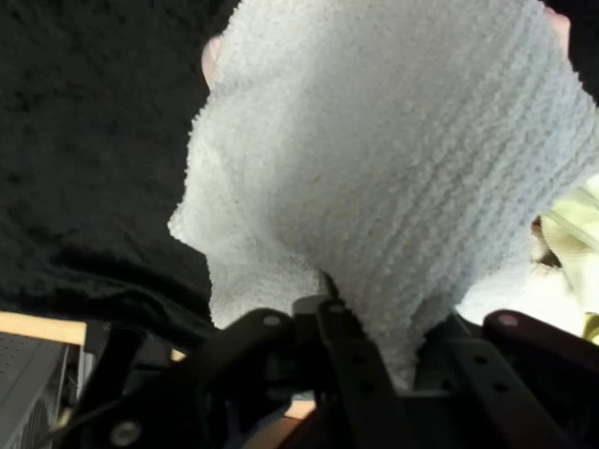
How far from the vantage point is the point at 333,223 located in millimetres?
134

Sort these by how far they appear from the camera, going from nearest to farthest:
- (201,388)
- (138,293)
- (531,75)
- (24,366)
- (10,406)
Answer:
(201,388) → (531,75) → (138,293) → (10,406) → (24,366)

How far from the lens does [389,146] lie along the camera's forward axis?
0.423ft

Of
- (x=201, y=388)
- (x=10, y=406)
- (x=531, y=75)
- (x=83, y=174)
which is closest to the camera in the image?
(x=201, y=388)

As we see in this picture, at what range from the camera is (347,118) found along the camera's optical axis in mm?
135

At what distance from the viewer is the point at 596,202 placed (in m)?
0.28

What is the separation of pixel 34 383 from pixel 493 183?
1.24 meters

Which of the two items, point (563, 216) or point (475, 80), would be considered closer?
point (475, 80)

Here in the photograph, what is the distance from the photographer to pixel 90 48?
300 millimetres

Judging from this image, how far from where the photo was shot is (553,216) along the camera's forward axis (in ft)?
0.97

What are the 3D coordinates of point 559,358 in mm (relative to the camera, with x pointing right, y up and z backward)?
(60, -31, -109)

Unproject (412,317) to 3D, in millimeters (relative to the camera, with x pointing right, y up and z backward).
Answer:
(30, -25, -125)

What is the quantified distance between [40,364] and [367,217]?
4.141 ft

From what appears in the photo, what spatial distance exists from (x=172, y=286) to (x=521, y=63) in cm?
31.6

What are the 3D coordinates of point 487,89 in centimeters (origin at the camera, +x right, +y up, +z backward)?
(4.9, 3.6, -12.3)

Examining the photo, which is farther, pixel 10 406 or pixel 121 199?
pixel 10 406

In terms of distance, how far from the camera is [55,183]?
1.103 ft

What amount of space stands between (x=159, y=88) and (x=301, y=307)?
0.781 ft

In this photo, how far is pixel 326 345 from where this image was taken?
10.4cm

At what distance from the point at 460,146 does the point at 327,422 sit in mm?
78

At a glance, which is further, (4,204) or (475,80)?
(4,204)

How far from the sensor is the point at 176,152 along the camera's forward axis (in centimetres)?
33.3

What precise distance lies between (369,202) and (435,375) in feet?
0.16
